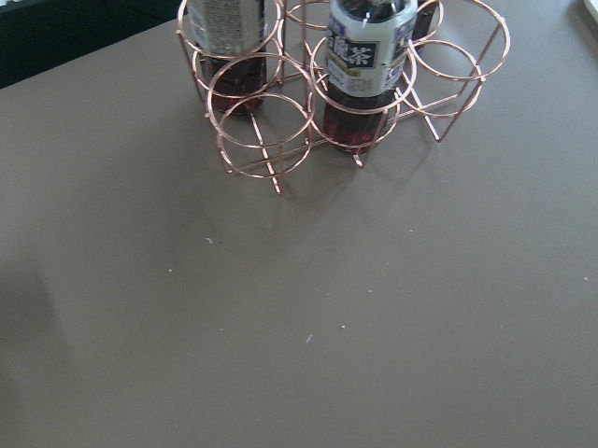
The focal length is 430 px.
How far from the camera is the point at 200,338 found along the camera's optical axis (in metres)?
0.403

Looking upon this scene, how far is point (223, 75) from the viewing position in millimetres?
405

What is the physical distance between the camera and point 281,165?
453 millimetres

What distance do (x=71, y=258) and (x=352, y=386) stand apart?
0.294 m

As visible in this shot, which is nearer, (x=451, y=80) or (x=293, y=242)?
(x=293, y=242)

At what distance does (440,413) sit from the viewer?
1.273 feet

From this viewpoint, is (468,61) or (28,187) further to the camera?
(468,61)

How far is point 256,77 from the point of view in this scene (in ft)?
1.390

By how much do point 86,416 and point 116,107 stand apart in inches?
12.22

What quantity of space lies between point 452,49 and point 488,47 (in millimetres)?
38

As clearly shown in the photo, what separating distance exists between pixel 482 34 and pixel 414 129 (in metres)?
0.156

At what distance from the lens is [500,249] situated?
0.434 m

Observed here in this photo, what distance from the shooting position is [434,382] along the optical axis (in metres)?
0.396

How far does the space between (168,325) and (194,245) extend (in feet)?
0.259

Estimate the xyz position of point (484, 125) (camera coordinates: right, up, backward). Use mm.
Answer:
(202, 110, -474)

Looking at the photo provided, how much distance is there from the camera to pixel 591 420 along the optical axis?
0.389m

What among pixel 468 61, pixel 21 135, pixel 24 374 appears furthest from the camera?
pixel 468 61

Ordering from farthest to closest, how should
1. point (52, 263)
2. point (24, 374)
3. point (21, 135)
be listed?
1. point (21, 135)
2. point (52, 263)
3. point (24, 374)

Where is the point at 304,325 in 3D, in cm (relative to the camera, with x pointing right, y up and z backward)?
(0.4, -9.3, -40.8)

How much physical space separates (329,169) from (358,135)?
49 mm

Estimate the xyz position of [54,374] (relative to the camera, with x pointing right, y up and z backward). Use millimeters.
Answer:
(-221, -134, -391)

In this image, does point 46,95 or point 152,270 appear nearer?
point 152,270

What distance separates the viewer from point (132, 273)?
16.51 inches
